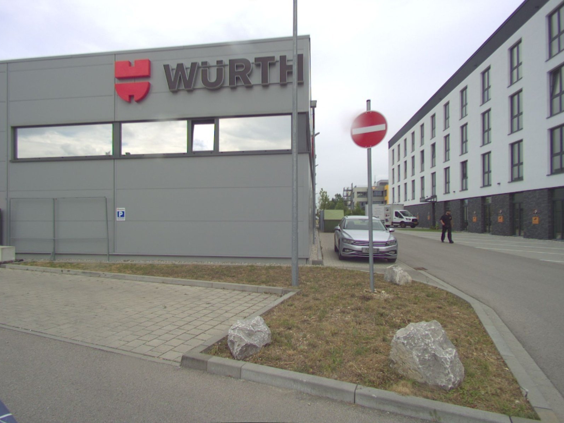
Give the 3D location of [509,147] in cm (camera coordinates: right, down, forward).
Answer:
(1534, -425, 2514)

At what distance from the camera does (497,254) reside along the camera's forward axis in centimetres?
1336

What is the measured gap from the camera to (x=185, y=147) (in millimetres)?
10917

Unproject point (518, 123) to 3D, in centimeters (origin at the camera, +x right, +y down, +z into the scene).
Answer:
(1535, -555, 2419)

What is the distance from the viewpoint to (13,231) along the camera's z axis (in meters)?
11.3

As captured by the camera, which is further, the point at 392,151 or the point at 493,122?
the point at 392,151

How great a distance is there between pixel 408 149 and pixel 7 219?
48482mm

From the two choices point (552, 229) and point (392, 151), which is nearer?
point (552, 229)

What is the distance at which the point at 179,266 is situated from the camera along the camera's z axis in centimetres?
942

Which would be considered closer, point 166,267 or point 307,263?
point 166,267

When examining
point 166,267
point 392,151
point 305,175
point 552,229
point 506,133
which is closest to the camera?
point 166,267

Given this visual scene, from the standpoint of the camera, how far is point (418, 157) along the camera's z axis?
151 ft

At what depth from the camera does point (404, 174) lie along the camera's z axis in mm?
53686

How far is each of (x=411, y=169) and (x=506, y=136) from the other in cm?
2428

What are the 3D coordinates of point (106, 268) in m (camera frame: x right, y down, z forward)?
(-4.57, 1.45, 8.82)

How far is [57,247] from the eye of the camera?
11.1 meters

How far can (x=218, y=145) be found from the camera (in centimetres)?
1078

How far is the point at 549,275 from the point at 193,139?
1006cm

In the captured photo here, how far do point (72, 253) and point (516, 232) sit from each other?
26432 mm

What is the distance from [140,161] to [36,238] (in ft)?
14.6

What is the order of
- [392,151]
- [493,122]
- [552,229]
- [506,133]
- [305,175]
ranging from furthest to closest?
[392,151]
[493,122]
[506,133]
[552,229]
[305,175]

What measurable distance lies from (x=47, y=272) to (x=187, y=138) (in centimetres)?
535

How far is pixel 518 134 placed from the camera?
23863 millimetres
